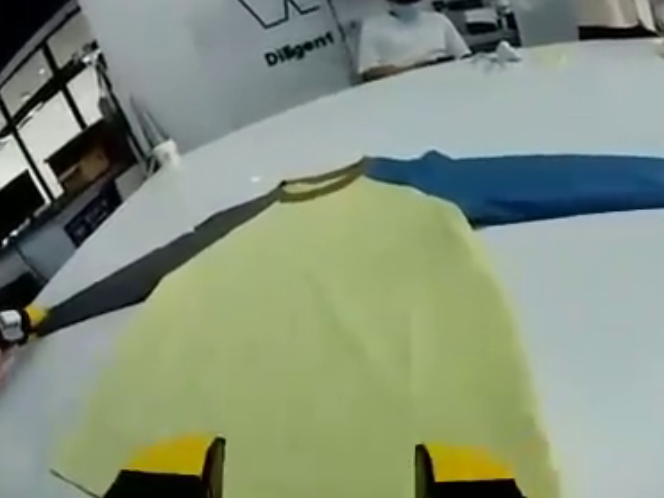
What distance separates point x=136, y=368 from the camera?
It's 30.7 cm away.
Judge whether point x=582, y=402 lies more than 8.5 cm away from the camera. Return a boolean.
True
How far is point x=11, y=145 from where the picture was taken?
Estimated at 322.0 cm.
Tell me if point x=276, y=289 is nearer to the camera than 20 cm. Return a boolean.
False
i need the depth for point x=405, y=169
Roughly 43.8 cm from the viewpoint.
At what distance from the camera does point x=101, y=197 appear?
Estimated at 221.4 cm.
